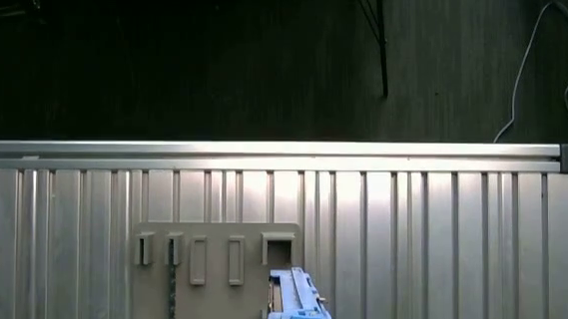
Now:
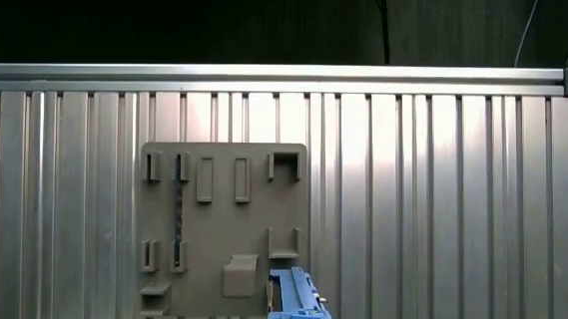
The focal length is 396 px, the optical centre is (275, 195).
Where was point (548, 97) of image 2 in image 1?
[544, 173]
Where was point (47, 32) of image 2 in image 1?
[44, 60]
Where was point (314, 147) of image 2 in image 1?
[308, 226]
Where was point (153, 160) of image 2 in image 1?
[146, 244]
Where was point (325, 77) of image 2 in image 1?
[320, 154]
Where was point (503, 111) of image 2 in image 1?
[499, 187]
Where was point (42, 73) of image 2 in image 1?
[34, 150]
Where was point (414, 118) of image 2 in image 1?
[409, 195]
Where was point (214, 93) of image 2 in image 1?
[207, 171]
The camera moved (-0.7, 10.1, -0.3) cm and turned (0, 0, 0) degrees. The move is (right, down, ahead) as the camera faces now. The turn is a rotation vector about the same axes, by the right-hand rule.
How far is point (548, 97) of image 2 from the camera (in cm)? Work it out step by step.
Same point in image 1: (544, 173)
Lens distortion: small
Corrected for the turn = (544, 173) rotated by (0, 0, 0) degrees = (544, 173)
Parallax in y = 173 − 97 = 76 px
Pixels from centre = 173 − 195 = -22 px
Depth = (focal length × move down − pixels from centre × move ahead) ÷ parallax = (396 × 10.1 − (-22) × (-0.3)) ÷ 76 = (3999.6 − 6.6) ÷ 76 = 3993 ÷ 76 = 52.5 cm
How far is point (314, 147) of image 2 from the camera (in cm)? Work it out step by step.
Same point in image 1: (308, 226)
Lens distortion: small
Corrected for the turn = (308, 226) rotated by (0, 0, 0) degrees = (308, 226)
Parallax in y = 226 − 147 = 79 px
Pixels from centre = 226 − 195 = 31 px
Depth = (focal length × move down − pixels from centre × move ahead) ÷ parallax = (396 × 10.1 − 31 × (-0.3)) ÷ 79 = (3999.6 − (-9.3)) ÷ 79 = 4008.9 ÷ 79 = 50.7 cm
